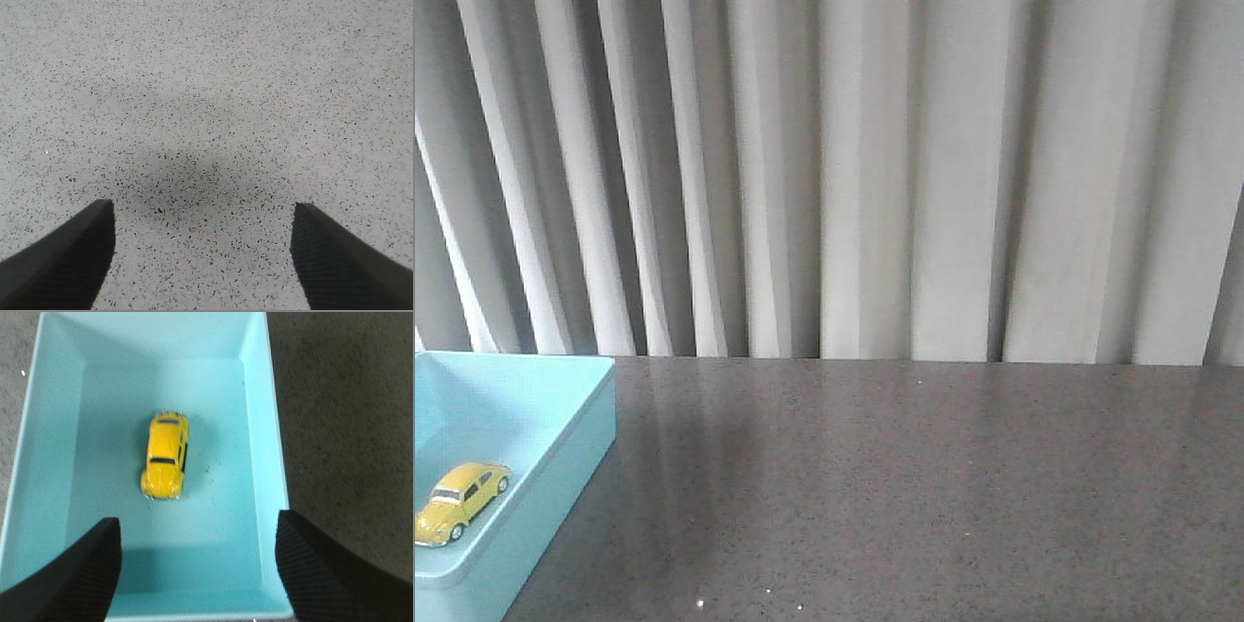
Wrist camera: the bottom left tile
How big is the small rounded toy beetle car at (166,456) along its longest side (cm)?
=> 10
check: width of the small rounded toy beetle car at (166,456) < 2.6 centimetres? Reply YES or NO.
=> NO
